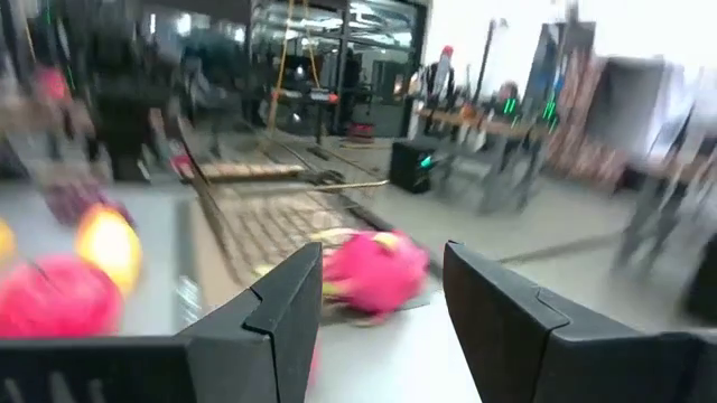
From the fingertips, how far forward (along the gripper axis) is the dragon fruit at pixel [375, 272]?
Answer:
219mm
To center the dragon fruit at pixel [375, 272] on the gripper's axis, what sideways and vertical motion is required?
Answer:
right 9mm; down 141mm
